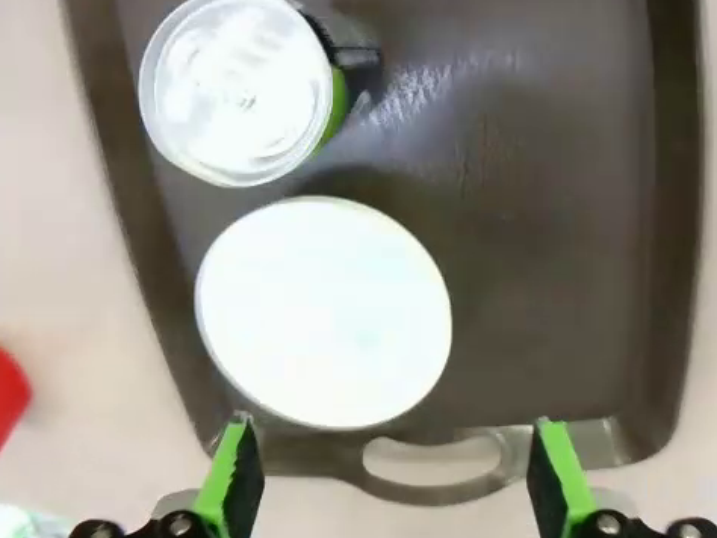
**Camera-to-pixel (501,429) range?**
30.9 cm or so.

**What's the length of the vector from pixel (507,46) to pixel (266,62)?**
Somewhere around 13.7 cm.

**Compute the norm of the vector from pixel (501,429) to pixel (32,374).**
The distance is about 35.1 cm.

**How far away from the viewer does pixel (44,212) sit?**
31.0 cm, roughly.

